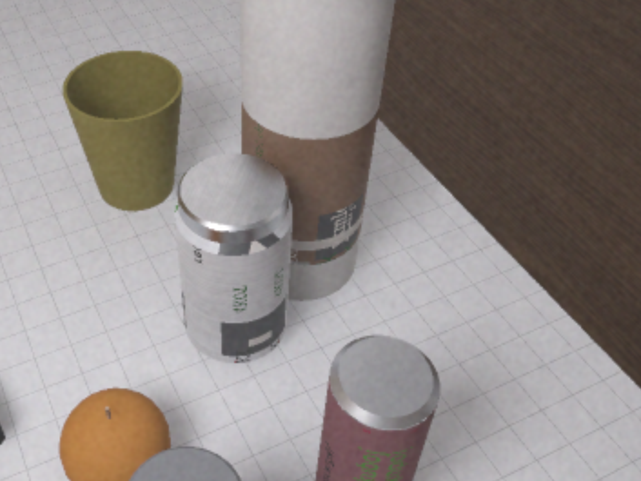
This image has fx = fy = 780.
> Does the bottle located at column 318, row 58 lie beyond 8 in of the camera?
Yes
> Compare the depth of the can located at column 373, row 434 and the jar located at column 235, row 256; which is closer to the camera?
I'd say the can.
> Now find how far the spot at column 384, row 211 is from the jar located at column 235, row 256.
My estimate is 8.9 in.
> Compute the depth of the spot at column 344, row 334 in camera coordinates.
Around 22.2 in.
